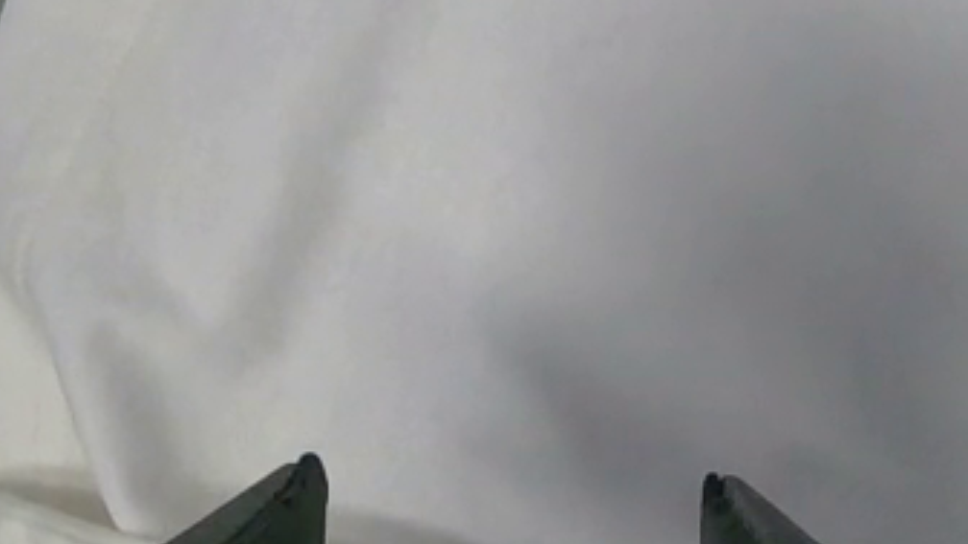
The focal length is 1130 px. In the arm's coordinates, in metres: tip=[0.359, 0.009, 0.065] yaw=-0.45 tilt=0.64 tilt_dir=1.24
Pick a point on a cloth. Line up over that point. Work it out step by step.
Cloth: pixel (888, 93)
Where the gripper would land: (553, 386)
Offset right in the image ≈ 0.054 m
Offset up in the image ≈ 0.052 m
Image right, in the arm's axes = (cos(yaw), sin(yaw)) = (cos(-0.45), sin(-0.45)) = (0.900, -0.435)
Image up, in the arm's axes = (-sin(yaw), cos(yaw)) = (0.435, 0.900)
Move = offset right * image right + offset up * image up = 0.054 * (0.900, -0.435) + 0.052 * (0.435, 0.900) = (0.071, 0.023) m
Goal = tip + move = (0.359, 0.009) + (0.071, 0.023) = (0.430, 0.032) m
Distance to move = sqrt(0.071^2 + 0.023^2) = 0.075 m
Already lined up (within 0.02 m)? 0.075 >= 0.02, so no
